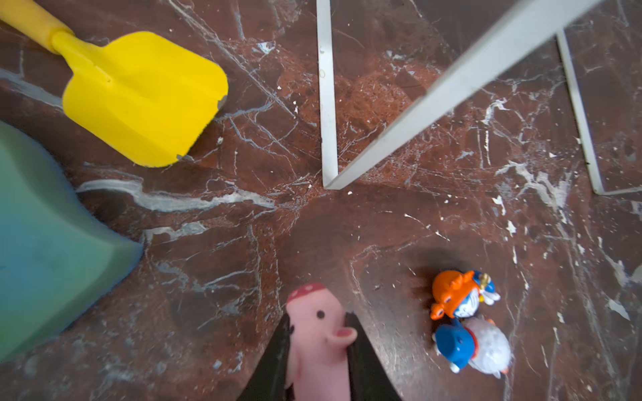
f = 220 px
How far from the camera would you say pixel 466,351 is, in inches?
The distance from the camera to pixel 466,351 is 5.7 in.

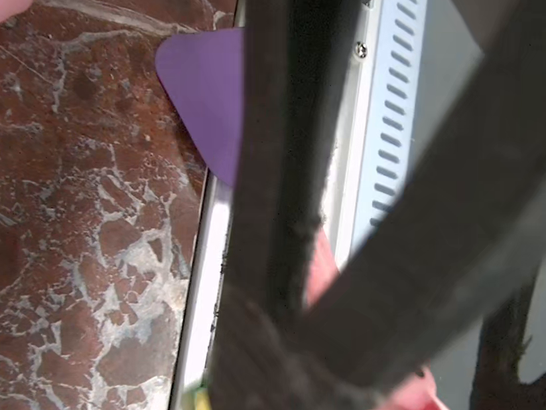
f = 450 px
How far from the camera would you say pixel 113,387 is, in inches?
The distance from the camera to pixel 113,387 is 8.6 in.

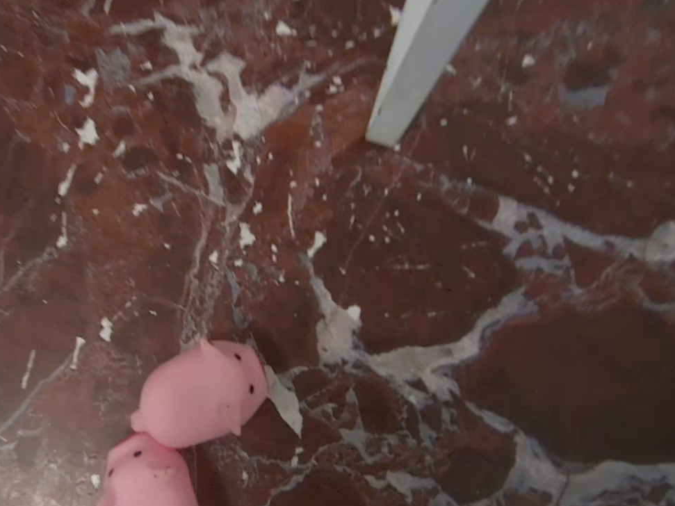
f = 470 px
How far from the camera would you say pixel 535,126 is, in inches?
The distance from the camera to pixel 535,126 is 8.7 in.

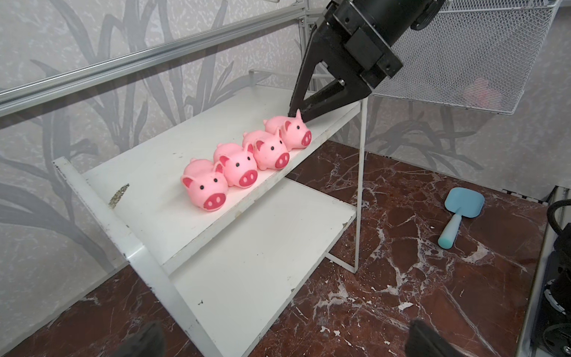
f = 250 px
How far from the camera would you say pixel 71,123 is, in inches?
The distance from the camera to pixel 71,123 is 19.8 in.

